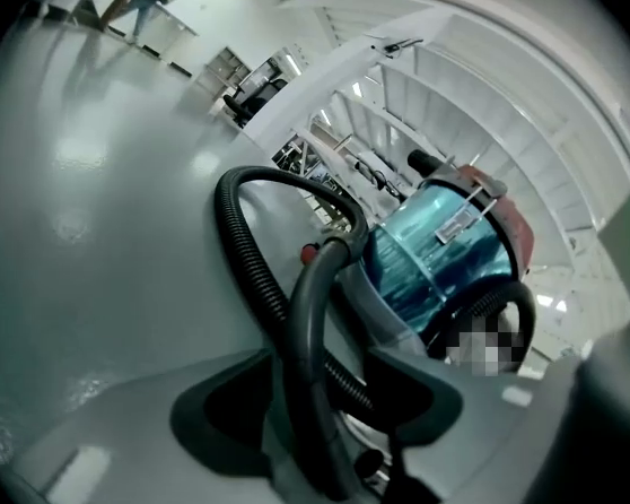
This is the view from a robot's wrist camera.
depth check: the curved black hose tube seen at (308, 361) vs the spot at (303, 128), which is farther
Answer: the spot at (303, 128)
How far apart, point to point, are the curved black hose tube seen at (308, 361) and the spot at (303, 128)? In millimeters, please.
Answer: 1363 millimeters
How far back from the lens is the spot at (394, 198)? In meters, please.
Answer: 0.783 meters
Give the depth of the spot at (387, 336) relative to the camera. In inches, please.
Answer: 9.3 inches
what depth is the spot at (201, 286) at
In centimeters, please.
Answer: 14.5 centimeters
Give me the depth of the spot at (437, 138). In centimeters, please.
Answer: 114.2 centimeters
